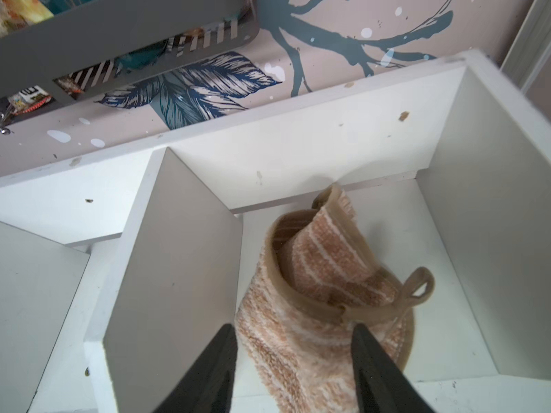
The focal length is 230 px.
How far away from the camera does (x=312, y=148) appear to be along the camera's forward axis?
0.167m

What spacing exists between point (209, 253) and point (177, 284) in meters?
0.038

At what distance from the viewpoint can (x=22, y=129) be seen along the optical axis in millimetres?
483

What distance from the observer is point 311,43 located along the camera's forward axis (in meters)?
0.385

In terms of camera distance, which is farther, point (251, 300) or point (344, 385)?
point (251, 300)

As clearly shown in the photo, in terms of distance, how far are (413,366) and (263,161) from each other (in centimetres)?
17.1

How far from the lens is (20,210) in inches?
8.49

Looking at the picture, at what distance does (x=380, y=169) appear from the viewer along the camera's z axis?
18.6 cm

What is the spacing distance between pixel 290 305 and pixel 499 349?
133mm

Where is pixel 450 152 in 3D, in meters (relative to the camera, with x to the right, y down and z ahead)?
(0.122, -0.035, 0.153)

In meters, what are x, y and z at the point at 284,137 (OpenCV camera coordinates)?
(0.007, -0.045, 0.159)

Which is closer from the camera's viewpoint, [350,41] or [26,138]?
[350,41]

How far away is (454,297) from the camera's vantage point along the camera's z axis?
16.4 centimetres

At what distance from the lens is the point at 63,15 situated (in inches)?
7.51

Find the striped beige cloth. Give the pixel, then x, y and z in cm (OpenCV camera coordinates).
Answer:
(319, 322), at (2.4, 5.9, 12.5)

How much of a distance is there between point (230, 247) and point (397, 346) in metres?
0.147

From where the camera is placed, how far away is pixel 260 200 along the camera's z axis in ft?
0.700
